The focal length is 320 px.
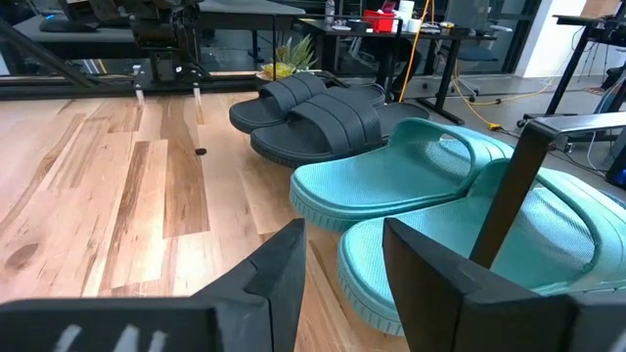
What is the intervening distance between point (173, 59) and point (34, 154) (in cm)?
31.2

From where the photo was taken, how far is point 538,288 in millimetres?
195

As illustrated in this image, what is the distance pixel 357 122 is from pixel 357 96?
1.98 inches

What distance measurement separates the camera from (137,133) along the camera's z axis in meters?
0.487

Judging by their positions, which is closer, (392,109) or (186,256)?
(186,256)

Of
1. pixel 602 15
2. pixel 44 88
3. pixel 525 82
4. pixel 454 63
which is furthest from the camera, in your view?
pixel 525 82

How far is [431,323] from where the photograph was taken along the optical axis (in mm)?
71

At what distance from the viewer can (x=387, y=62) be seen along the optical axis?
3.061 metres

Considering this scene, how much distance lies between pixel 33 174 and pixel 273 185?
0.286 m

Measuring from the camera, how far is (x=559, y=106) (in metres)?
3.405

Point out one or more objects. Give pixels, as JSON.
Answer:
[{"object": "shelf frame bar", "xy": [504, 196]}]

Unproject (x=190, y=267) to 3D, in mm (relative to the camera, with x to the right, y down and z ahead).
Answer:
(-110, 78, 272)

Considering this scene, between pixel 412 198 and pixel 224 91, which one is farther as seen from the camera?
pixel 224 91

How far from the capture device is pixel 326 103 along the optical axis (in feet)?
1.213

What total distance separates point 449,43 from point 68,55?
3.656 meters

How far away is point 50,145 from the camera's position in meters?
0.437

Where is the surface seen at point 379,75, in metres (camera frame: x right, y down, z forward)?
(0.628, -1.043, 3.257)

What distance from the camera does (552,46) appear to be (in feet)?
14.906
